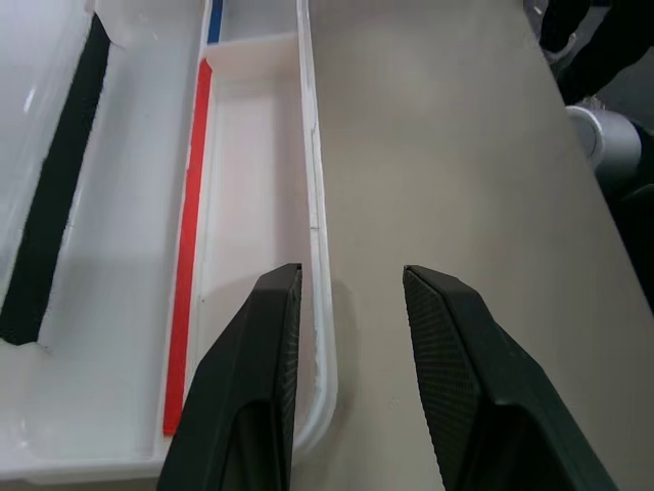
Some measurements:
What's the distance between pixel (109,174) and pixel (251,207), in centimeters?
5.7 cm
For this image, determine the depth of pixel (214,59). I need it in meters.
It's 0.158 m away.
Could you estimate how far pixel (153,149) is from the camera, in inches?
5.8 in, roughly.
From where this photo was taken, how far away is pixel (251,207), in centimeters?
It's 12.8 cm away.
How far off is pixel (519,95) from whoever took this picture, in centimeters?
Maybe 16.8 cm.
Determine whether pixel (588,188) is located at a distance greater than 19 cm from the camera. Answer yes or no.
no
